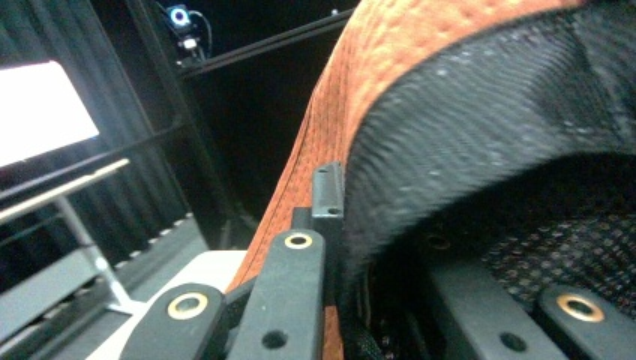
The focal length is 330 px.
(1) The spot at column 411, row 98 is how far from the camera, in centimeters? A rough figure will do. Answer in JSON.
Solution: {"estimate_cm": 7}
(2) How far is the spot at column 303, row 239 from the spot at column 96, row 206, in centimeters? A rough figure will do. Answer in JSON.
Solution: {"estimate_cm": 228}
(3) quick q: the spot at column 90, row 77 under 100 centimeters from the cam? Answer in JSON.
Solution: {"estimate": false}
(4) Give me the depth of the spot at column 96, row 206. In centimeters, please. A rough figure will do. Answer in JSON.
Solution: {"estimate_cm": 194}
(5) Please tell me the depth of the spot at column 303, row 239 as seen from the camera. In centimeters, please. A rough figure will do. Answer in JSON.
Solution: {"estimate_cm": 8}
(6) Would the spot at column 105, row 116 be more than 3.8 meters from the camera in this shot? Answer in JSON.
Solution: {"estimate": false}
